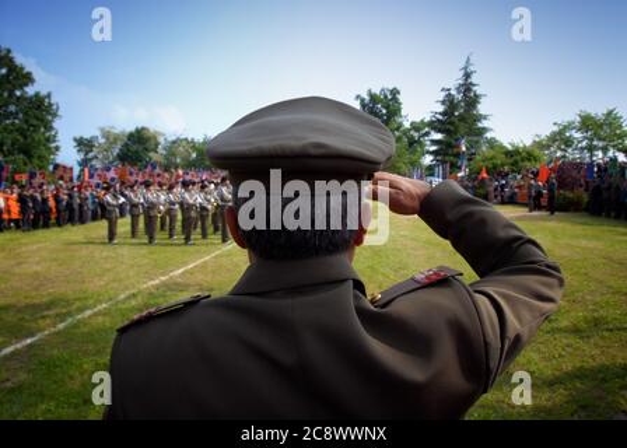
Measure the dark uniform jacket at pixel x=344, y=332 to point x=550, y=286, straight line. Roughly is fine. Reply in plain English.
14 in or so.
What's the distance to the dark uniform jacket at pixel x=344, y=332 from the camera position? Roughly is fine. Reply in plain English.
Looks like 32 in.
Quick one: depth of the military cap at pixel x=304, y=140? Roughly is fine. Reply in plain English.
Around 35 in.
